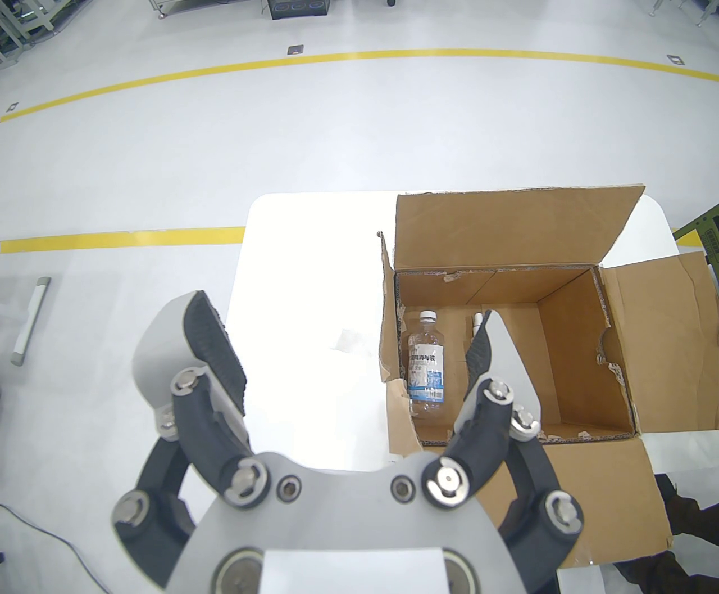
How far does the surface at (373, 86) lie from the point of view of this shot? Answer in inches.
64.7

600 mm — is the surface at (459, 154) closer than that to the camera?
no

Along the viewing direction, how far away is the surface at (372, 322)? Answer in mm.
541

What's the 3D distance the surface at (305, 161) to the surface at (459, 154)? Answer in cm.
84.4

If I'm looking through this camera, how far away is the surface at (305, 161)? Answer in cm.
148.7

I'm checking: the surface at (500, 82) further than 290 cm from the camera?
no

